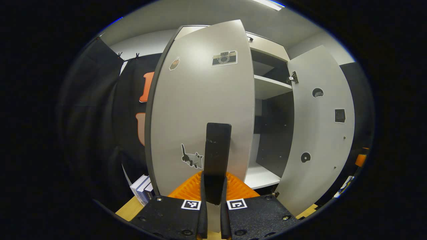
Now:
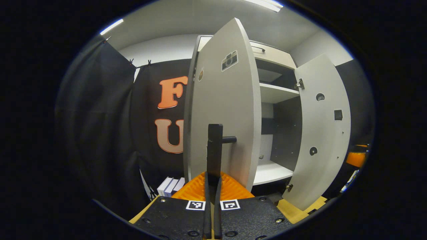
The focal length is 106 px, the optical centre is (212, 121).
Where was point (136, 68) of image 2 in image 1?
[124, 61]
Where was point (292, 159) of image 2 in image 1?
[280, 164]
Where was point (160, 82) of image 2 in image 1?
[144, 75]
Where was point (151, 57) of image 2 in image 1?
[140, 50]
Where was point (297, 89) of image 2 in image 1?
[290, 83]
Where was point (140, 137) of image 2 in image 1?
[122, 132]
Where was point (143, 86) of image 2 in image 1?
[128, 79]
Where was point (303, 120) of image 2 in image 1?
[295, 120]
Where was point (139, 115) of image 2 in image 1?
[122, 108]
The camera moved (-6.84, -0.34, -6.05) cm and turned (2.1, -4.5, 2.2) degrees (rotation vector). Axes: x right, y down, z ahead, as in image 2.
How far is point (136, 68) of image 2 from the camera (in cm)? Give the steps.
Match in image 1: (124, 61)
Lens distortion: too large to triangulate
Depth by eye ≈ 77.4 cm
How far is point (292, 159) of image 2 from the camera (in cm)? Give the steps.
Match in image 1: (280, 164)
Lens distortion: too large to triangulate
Depth by eye ≈ 41.2 cm
